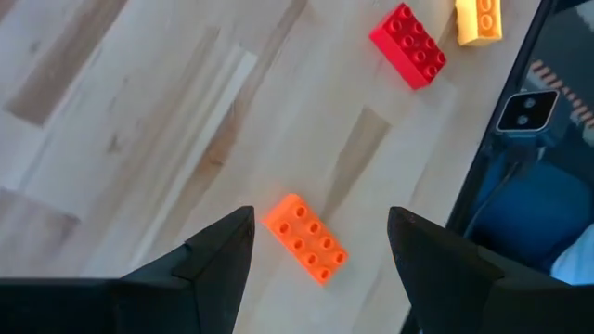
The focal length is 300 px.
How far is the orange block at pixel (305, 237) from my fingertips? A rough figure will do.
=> 4 in.
